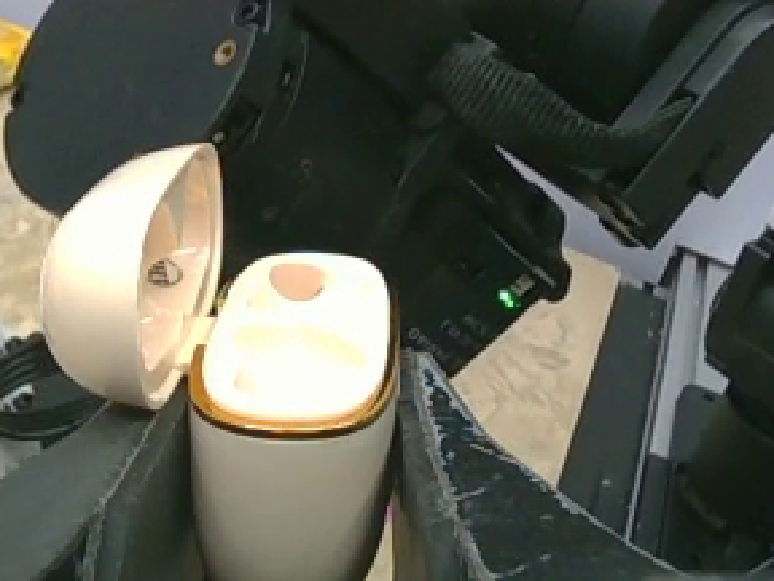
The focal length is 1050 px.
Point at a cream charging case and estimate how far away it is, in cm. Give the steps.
Location: (291, 372)
Edge pixels: (117, 172), (378, 544)
Apparent span = √((378 - 117)² + (544 - 172)²) = 454 px
True span ≈ 5.0 cm
Depth = focal length · true span / apparent span = 1050 · 5.0 / 454 = 11.6 cm
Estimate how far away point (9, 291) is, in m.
0.523
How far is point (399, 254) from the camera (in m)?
0.204
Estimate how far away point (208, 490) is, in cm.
10.8
